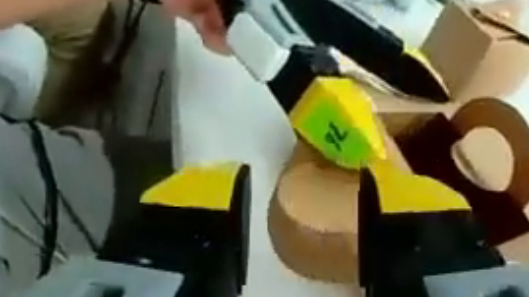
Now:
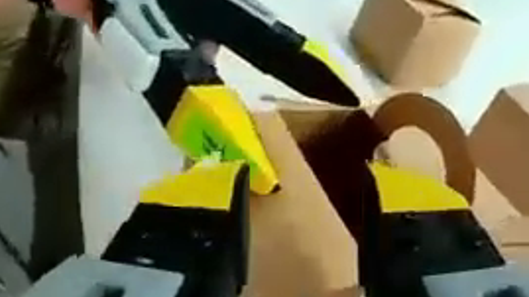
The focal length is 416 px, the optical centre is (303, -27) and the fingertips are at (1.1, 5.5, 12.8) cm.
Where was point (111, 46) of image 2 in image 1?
[241, 38]
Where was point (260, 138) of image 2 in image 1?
[371, 131]
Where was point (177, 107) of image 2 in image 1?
[304, 96]
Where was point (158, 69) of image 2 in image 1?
[286, 62]
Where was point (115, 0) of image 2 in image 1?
out of view
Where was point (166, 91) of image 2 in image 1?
[292, 81]
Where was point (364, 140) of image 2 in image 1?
[443, 139]
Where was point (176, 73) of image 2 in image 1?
[304, 66]
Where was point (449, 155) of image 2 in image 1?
[518, 154]
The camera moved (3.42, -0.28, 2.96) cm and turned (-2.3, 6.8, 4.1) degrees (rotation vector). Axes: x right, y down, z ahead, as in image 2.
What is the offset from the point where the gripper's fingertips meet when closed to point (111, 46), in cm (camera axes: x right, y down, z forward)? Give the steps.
Match in image 1: (241, 38)
Lens distortion: too large to triangulate
Depth ≈ 16.9 cm
Right of the camera ≈ -8.6 cm
Down from the camera ≈ 3.3 cm
From the fingertips = (right, down, depth) - fingertips = (-8.6, 3.3, 16.9) - (1.1, 5.5, 12.8) = (-9.7, -2.2, 4.1) cm
Between the fingers? no
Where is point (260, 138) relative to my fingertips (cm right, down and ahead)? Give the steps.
Match in image 1: (371, 131)
Lens distortion: too large to triangulate
Depth ≈ 17.2 cm
Right of the camera ≈ -1.9 cm
Down from the camera ≈ 7.3 cm
From the fingertips = (right, down, depth) - fingertips = (-1.9, 7.3, 17.2) - (1.1, 5.5, 12.8) = (-3.0, 1.8, 4.4) cm
Between the fingers? no
